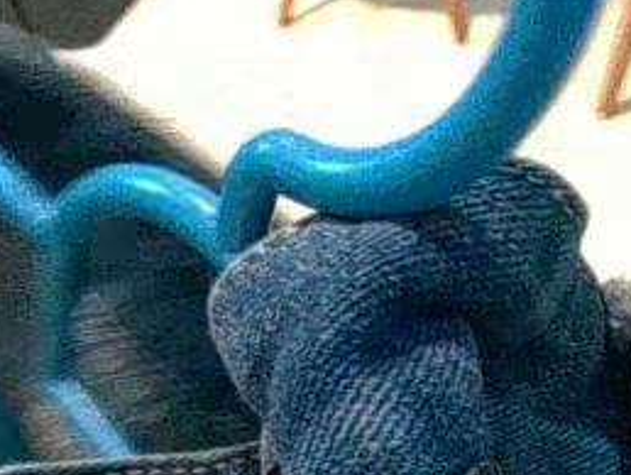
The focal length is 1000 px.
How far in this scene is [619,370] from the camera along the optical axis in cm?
11.2

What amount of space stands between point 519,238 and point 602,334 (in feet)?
0.088

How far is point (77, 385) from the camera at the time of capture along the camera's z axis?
19.0 cm

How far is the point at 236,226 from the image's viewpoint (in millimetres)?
111

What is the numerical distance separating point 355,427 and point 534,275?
23 mm

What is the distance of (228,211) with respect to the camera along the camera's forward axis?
0.111 meters

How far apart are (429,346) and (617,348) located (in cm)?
3.8

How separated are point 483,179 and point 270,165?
0.89 inches

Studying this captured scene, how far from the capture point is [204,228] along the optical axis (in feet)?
0.389

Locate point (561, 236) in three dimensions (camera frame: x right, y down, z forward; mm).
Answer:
(23, 0, 95)

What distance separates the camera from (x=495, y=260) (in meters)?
0.088

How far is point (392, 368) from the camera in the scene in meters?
0.083

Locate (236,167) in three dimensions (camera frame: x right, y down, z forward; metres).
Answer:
(-0.009, -0.007, 0.108)

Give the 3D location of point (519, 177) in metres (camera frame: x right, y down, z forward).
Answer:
(0.019, -0.005, 0.093)

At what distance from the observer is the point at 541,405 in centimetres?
10.3

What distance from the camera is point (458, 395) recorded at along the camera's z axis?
0.083 metres
